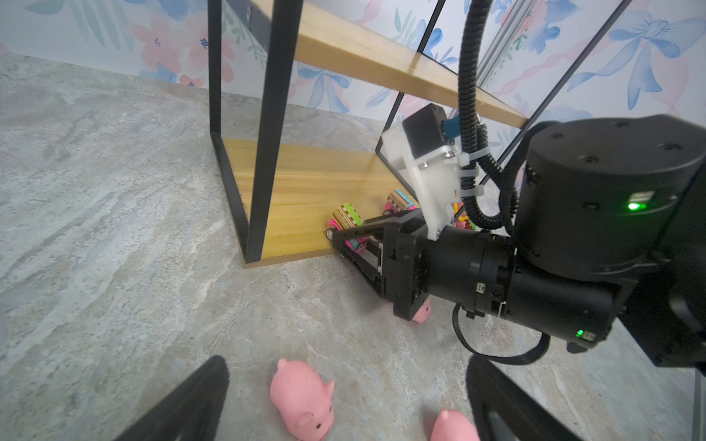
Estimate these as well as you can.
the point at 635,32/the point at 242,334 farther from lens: the point at 635,32
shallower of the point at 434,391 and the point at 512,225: the point at 512,225
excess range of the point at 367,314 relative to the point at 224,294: 37 millimeters
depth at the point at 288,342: 196 millimeters
